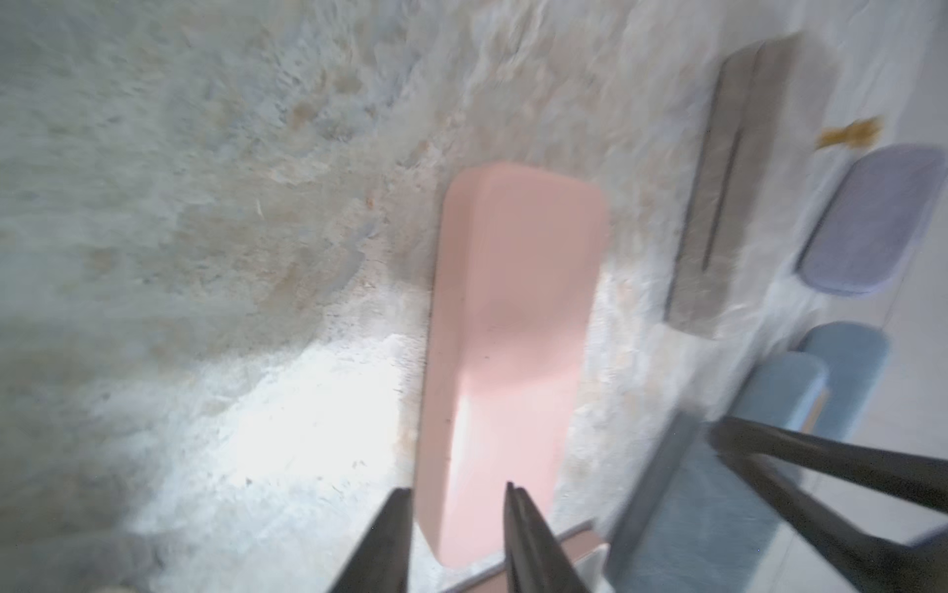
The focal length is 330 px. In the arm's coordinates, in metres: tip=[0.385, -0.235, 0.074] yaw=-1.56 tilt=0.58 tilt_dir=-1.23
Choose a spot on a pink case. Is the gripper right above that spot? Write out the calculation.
Pink case: pixel (525, 221)
Where the gripper would land: (391, 404)
Gap right in the picture ≈ 0.043 m
Gap up in the picture ≈ 0.071 m
Picture right, in the arm's axes = (cos(yaw), sin(yaw)) = (cos(-1.56), sin(-1.56)) = (0.011, -1.000)
Picture up, in the arm's axes = (-sin(yaw), cos(yaw)) = (1.000, 0.011)
Move = gap right × picture right + gap up × picture up = 0.043 × (0.011, -1.000) + 0.071 × (1.000, 0.011) = (0.071, -0.042) m
Goal = tip + move = (0.385, -0.235) + (0.071, -0.042) = (0.456, -0.277) m
Length of the move = √(0.071² + (-0.042)²) = 0.082 m
Lined up (within 0.02 m)? 0.082 ≥ 0.02, so no
